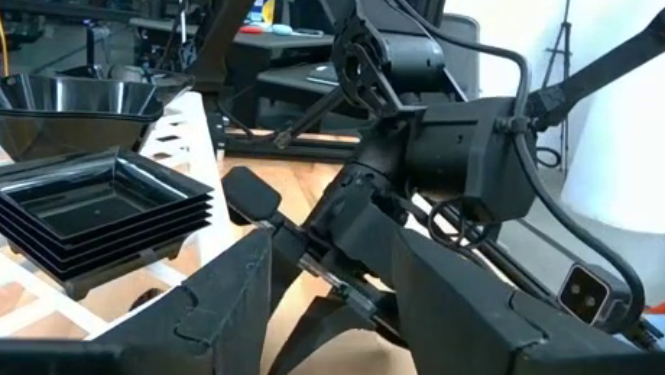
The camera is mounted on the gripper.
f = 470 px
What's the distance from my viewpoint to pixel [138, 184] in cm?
19.0 centimetres

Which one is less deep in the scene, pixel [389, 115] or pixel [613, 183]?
pixel [389, 115]

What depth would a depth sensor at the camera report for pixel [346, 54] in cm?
34.2 centimetres

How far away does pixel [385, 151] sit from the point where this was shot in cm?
32.6 centimetres

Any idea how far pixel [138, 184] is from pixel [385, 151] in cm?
18.1 centimetres

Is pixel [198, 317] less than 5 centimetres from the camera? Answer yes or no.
no

